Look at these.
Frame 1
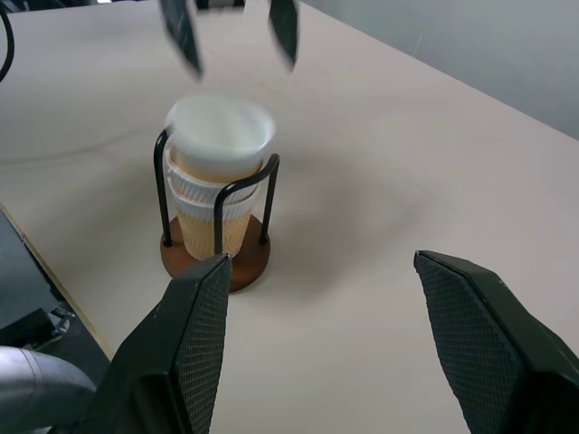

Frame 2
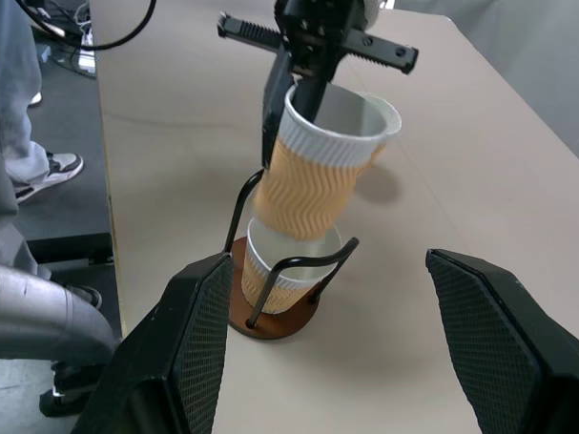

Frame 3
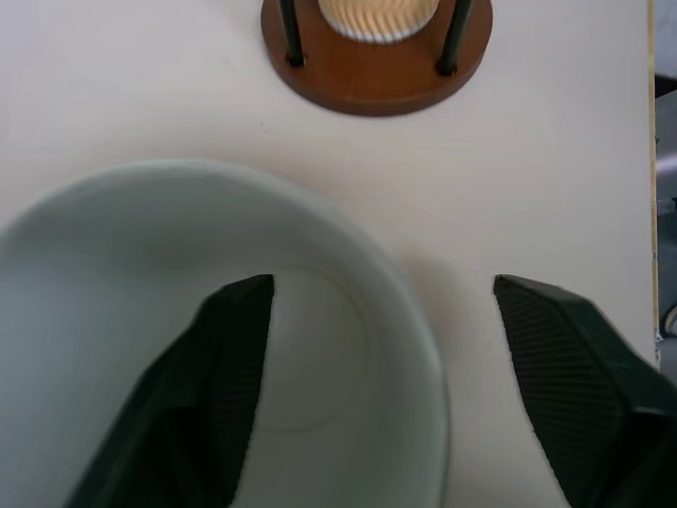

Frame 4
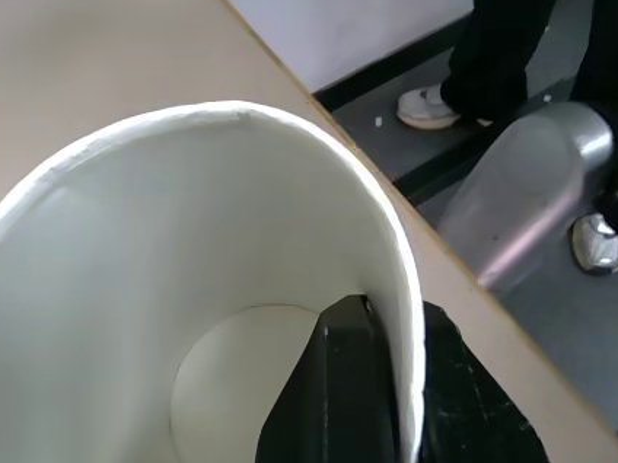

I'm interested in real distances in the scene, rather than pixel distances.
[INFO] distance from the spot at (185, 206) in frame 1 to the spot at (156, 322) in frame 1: 206 mm
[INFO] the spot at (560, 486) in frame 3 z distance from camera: 71 mm
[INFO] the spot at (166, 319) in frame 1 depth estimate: 67 mm
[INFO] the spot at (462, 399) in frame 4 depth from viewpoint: 63 mm
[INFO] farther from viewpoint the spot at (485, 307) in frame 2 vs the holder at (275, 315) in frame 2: the holder at (275, 315) in frame 2
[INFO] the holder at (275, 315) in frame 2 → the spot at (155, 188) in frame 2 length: 174 mm
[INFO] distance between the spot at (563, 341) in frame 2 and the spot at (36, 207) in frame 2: 1351 mm
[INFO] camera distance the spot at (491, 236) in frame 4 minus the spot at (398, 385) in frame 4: 398 mm
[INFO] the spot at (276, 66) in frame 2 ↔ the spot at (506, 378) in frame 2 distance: 203 mm
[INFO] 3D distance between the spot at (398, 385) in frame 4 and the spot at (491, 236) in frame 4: 422 mm
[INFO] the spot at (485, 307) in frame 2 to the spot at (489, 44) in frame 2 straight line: 1061 mm
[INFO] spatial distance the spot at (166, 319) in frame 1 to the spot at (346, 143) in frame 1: 453 mm
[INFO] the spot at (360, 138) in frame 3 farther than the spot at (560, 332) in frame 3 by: 108 mm
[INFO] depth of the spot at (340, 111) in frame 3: 182 mm
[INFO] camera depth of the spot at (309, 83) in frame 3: 180 mm
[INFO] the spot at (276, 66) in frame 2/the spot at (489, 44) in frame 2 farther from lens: the spot at (489, 44) in frame 2
